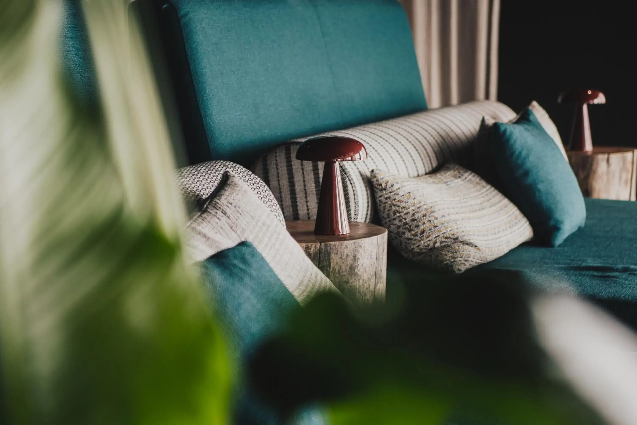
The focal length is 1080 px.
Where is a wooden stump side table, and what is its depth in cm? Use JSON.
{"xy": [348, 258], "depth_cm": 295.2}
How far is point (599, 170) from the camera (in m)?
4.679
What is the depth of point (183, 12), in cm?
326.6
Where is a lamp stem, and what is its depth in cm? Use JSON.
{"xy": [332, 203], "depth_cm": 304.6}
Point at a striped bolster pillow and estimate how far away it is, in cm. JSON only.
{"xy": [384, 152], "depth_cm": 341.7}
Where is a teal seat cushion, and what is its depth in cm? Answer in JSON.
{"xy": [537, 178], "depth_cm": 362.3}
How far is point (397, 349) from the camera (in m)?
1.281
